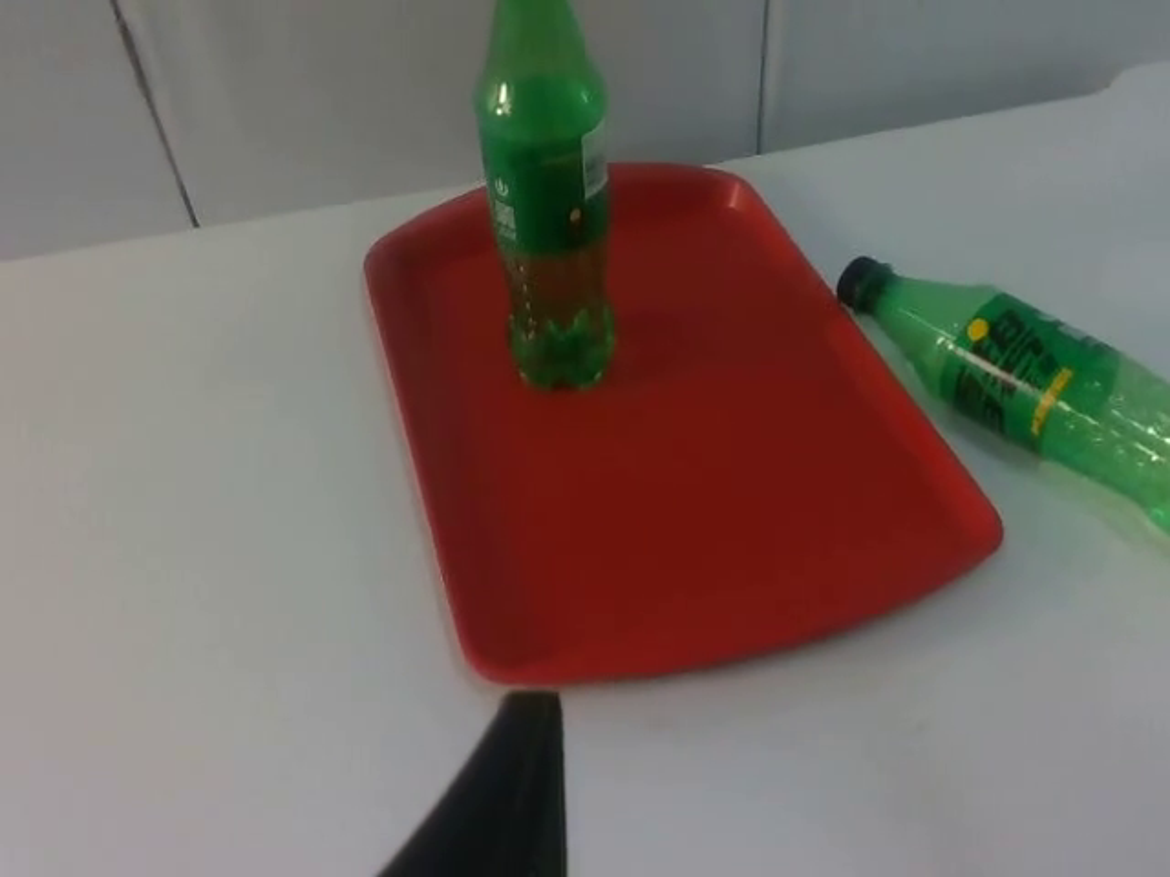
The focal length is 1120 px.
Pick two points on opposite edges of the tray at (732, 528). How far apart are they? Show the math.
Actual span ≈ 25.6 cm
Edge pixels: (415, 474), (877, 356)
Span in pixels = √((877 − 415)² + (474 − 356)²) = 477 px
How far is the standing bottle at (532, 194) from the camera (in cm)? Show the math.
Actual span ≈ 5.7 cm
Edge pixels: (488, 196), (609, 191)
Span in pixels = √((609 − 488)² + (196 − 191)²) = 121 px
Depth = focal length × actual span ÷ span in pixels = 1120 × 5.7 ÷ 121 = 52.8 cm
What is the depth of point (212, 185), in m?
0.72
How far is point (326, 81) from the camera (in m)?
0.70
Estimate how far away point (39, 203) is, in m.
0.70
